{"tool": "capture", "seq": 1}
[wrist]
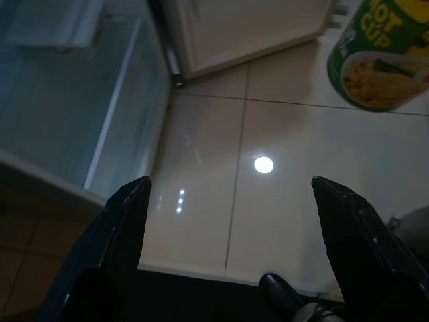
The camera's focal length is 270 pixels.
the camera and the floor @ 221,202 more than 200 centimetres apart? no
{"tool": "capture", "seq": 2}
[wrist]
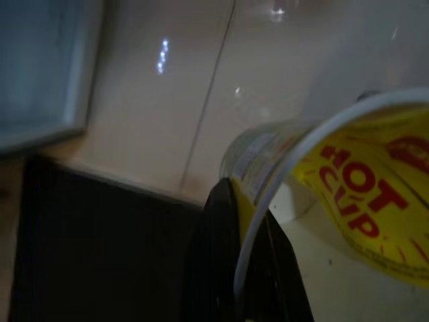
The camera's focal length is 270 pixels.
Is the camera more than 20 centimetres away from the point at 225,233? no
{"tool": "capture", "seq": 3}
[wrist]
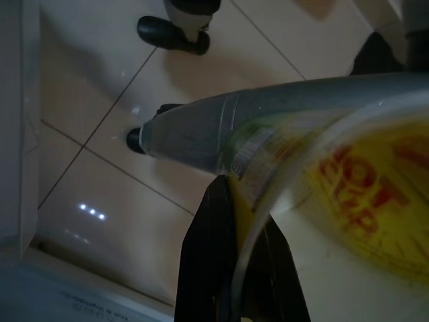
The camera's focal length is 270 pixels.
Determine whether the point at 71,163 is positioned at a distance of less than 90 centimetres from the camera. yes
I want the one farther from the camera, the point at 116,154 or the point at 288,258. the point at 116,154
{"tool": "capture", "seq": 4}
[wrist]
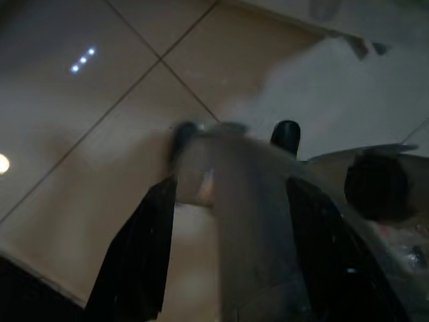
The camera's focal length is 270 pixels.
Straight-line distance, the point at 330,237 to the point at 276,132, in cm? 55.9 centimetres
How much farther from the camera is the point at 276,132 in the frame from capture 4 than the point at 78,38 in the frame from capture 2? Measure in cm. 19.3 centimetres
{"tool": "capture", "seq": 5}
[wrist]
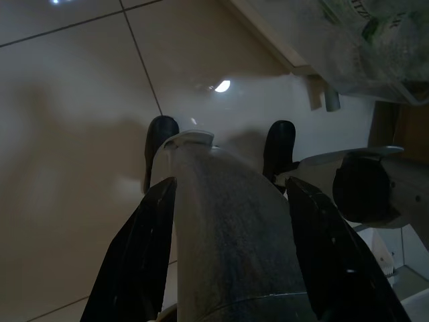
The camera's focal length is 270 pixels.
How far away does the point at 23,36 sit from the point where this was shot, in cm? 51.6 centimetres
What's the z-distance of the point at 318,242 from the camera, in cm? 8.4 centimetres
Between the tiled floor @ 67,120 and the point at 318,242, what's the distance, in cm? 58.4 centimetres
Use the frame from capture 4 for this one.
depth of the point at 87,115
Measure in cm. 53.7 centimetres
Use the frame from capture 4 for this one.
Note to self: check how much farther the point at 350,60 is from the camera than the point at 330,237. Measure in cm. 52.5 centimetres
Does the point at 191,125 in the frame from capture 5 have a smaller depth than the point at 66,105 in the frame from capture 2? no
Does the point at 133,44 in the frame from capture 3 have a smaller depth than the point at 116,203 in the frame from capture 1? no
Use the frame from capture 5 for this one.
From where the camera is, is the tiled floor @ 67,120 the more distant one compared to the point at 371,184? yes
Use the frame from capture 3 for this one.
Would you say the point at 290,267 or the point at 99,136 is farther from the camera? the point at 99,136
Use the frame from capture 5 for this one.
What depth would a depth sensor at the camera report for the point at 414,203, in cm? 27.9 centimetres
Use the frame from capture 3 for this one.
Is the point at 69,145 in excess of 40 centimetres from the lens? yes
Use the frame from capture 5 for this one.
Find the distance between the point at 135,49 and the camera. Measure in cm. 56.3 centimetres
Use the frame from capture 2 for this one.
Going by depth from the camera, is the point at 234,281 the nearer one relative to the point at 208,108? yes
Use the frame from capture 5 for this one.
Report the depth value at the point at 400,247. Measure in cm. 78.5 centimetres
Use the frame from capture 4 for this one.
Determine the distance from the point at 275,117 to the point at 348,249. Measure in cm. 55.6 centimetres
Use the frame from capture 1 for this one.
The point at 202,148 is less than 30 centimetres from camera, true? no
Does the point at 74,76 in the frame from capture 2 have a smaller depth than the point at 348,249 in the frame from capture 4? no
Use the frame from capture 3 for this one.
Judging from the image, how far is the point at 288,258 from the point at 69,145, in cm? 66.6 centimetres
